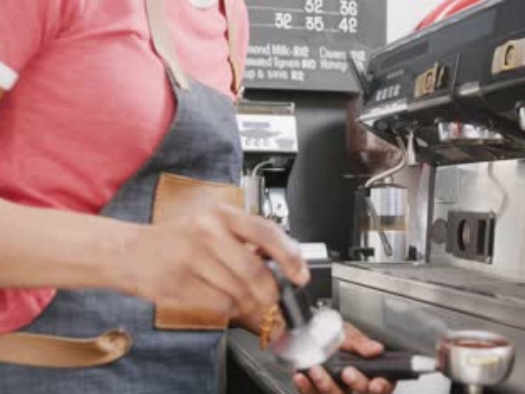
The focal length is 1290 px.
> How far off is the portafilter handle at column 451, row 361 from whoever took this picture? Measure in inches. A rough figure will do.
around 56 in
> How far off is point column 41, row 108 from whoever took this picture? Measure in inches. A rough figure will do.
around 60 in
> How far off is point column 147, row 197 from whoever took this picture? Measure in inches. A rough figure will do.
around 65 in
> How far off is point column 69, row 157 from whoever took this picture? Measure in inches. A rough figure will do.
around 62 in
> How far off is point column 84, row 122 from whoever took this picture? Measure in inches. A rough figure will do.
around 61 in
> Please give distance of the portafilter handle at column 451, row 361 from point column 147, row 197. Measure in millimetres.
around 479 mm
